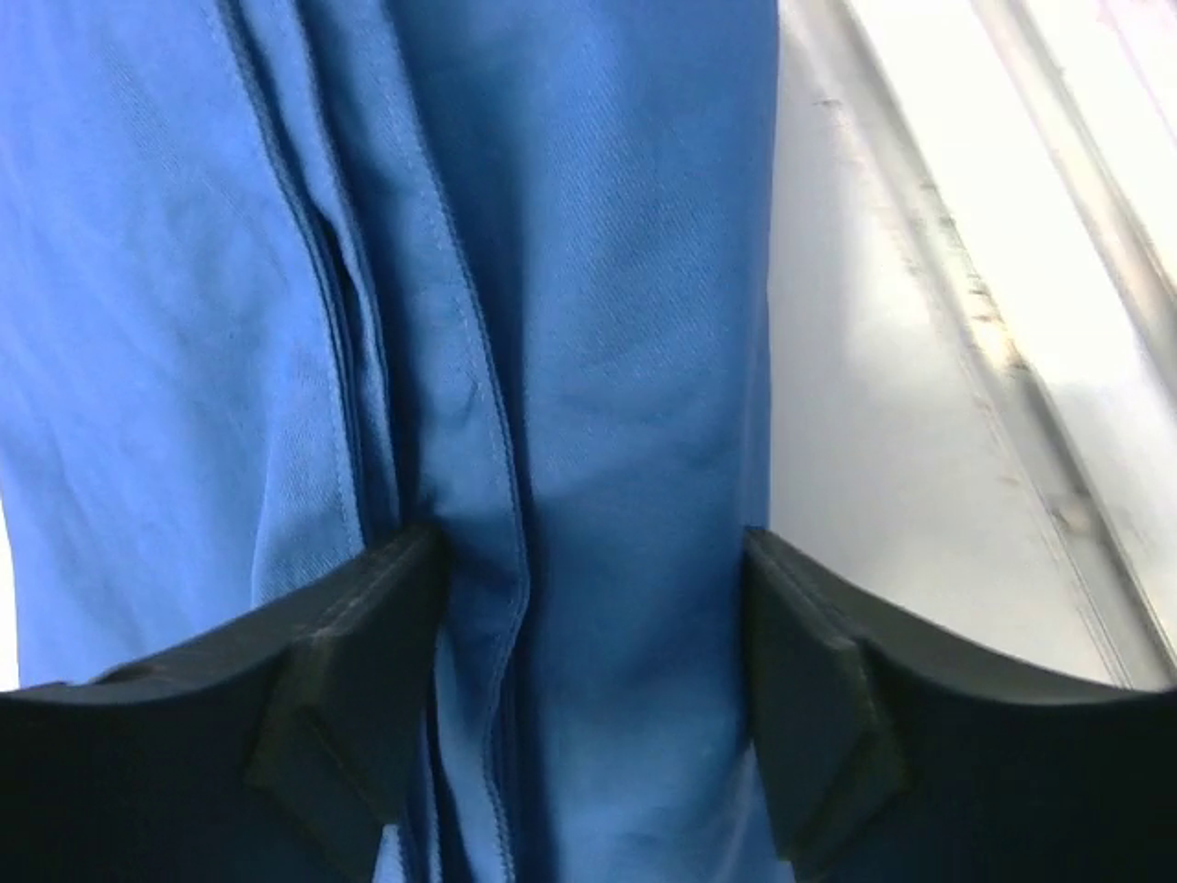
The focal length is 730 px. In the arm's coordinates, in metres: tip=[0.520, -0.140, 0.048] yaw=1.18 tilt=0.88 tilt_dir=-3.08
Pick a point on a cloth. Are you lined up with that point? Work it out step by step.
Cloth: pixel (357, 267)
Going straight down, the gripper lands at: (570, 530)
Offset right in the image ≈ -0.025 m
Offset up in the image ≈ 0.050 m
Image right, in the arm's axes = (cos(yaw), sin(yaw)) = (cos(1.18), sin(1.18)) = (0.381, 0.925)
Image up, in the arm's axes = (-sin(yaw), cos(yaw)) = (-0.925, 0.381)
Move = offset right × image right + offset up × image up = -0.025 × (0.381, 0.925) + 0.050 × (-0.925, 0.381) = (-0.056, -0.004) m
Goal = tip + move = (0.520, -0.140) + (-0.056, -0.004) = (0.464, -0.144) m
Length of the move = √((-0.056)² + (-0.004)²) = 0.056 m
Lined up (within 0.02 m)? 0.056 ≥ 0.02, so no
